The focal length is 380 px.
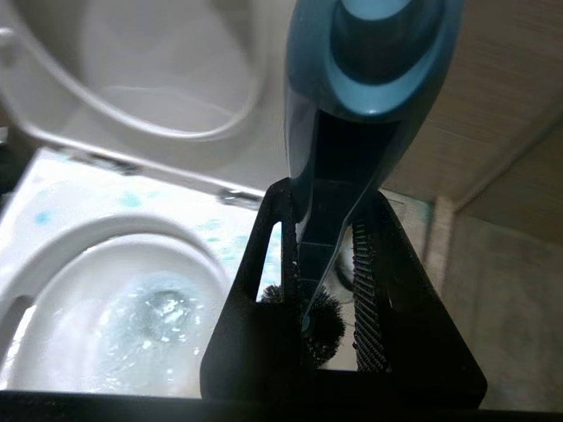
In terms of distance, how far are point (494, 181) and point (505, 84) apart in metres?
0.23

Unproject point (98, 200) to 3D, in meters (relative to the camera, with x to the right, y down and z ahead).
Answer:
(-0.240, -0.013, 0.497)

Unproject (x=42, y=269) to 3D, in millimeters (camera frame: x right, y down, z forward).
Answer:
(-311, 76, 491)

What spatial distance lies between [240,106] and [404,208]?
0.69m

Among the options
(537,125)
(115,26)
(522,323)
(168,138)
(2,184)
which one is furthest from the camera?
(522,323)

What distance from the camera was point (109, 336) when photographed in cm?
56.9

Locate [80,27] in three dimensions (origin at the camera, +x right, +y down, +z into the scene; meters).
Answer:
(-0.197, -0.180, 0.369)

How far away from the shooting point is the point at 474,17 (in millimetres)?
518

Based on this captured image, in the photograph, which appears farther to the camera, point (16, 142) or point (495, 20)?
point (16, 142)

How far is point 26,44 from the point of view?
369mm

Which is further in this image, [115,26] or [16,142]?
[16,142]

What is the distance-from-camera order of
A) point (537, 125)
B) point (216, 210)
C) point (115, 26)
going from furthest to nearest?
point (537, 125), point (216, 210), point (115, 26)

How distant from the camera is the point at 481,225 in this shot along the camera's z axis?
3.043 feet

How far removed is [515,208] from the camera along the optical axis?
0.80 meters

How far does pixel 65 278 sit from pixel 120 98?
28.1cm

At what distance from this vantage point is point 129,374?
548mm

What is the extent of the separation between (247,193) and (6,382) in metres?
0.38

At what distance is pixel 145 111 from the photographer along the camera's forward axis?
0.41 m

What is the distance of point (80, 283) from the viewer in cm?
54.9

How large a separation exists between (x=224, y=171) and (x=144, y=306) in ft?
0.96

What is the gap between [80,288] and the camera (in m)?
0.55

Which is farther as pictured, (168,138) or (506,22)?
(506,22)

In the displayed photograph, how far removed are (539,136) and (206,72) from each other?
1.843ft
